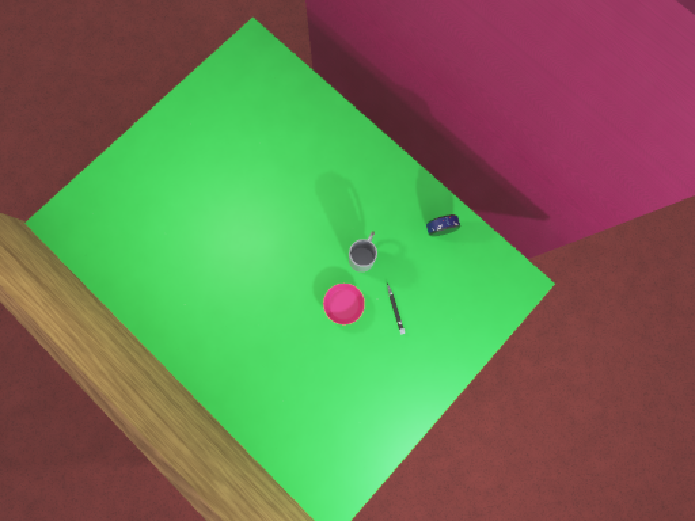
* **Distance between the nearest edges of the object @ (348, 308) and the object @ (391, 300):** 2.7 inches
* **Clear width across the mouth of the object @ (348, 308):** 4.1 inches
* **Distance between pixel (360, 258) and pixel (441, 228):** 8.9 inches
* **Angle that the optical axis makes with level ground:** 81°
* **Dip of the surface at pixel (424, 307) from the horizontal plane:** 0°
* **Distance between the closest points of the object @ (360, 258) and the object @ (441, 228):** 5.5 inches
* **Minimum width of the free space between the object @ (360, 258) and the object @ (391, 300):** 2.3 inches
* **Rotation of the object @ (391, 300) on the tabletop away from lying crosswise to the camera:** 74°
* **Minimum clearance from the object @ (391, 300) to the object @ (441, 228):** 6.5 inches
